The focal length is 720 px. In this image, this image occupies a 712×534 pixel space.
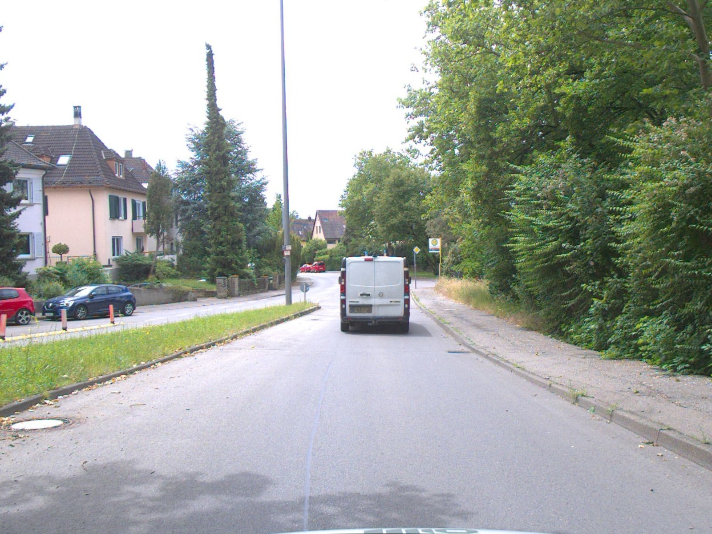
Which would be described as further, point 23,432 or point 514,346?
point 514,346

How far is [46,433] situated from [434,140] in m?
24.2

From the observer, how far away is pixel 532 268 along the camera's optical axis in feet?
56.9

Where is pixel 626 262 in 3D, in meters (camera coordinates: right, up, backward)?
(4.51, 0.06, -11.81)

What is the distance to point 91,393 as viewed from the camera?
8940 mm

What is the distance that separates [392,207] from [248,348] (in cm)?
6389

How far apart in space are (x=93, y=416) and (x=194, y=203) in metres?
59.2

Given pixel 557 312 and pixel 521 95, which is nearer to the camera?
pixel 521 95

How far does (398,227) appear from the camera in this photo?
77628mm

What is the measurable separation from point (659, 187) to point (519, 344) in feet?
20.3

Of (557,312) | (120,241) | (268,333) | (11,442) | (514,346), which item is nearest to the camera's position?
(11,442)

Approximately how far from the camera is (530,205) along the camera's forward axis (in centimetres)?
1790

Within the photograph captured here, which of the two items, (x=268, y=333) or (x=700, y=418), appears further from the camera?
(x=268, y=333)

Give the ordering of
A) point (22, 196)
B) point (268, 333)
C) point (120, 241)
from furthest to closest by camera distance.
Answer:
point (120, 241)
point (22, 196)
point (268, 333)

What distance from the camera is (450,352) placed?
48.1 ft

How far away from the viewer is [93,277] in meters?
37.1

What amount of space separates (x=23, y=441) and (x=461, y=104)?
2046cm

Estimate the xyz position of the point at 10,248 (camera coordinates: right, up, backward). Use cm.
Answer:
(-1615, 80, -3425)

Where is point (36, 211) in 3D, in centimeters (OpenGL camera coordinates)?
(-1743, 291, -3996)

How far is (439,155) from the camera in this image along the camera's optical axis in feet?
102

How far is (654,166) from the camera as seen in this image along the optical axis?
10.6m

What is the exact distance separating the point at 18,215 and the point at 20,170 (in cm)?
402

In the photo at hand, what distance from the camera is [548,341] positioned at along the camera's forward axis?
15015 millimetres
